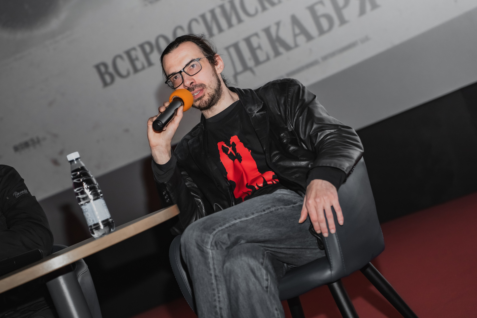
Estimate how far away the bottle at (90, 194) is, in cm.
249.0
